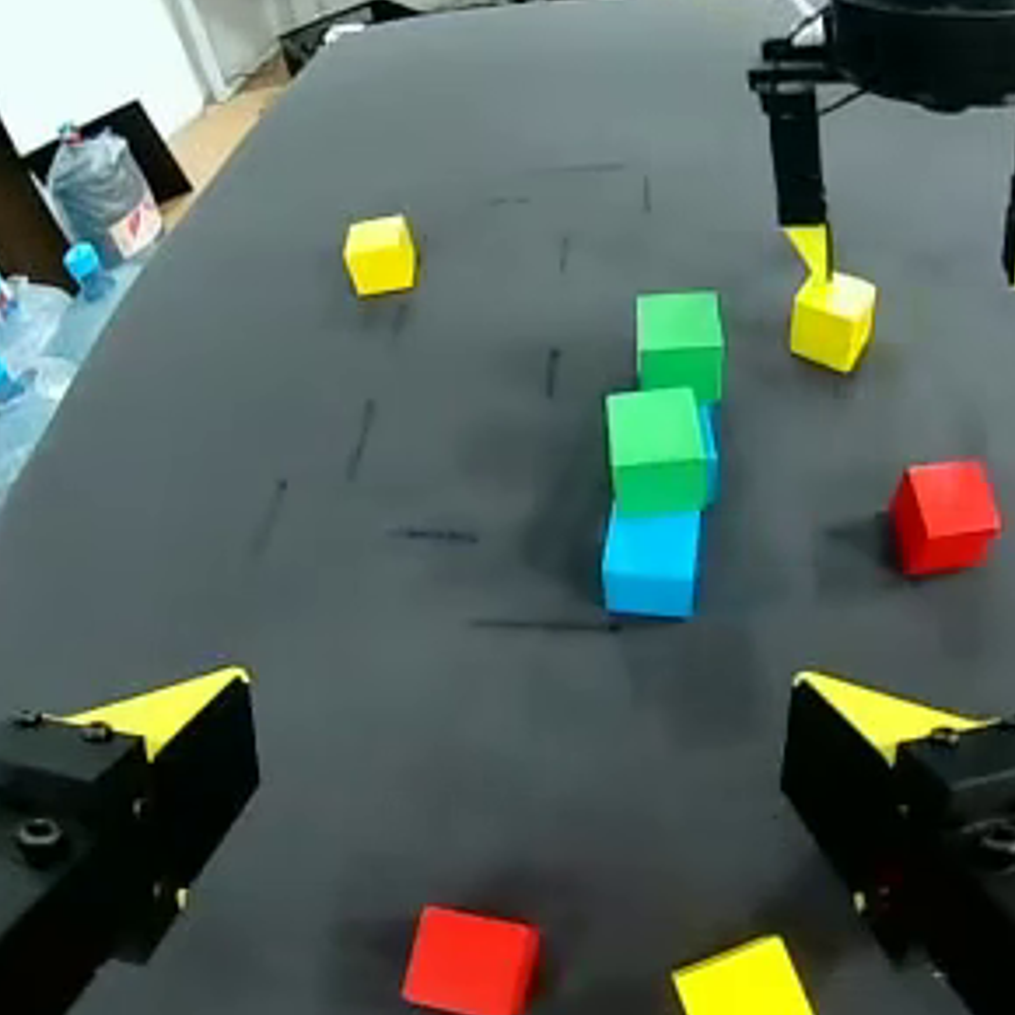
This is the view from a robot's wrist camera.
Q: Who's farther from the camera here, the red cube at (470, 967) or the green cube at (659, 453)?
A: The green cube.
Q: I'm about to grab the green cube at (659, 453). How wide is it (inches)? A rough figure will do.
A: 1 inch.
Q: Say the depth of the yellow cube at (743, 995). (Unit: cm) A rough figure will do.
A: 14 centimetres.
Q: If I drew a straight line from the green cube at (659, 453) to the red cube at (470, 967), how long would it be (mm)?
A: 162 millimetres.
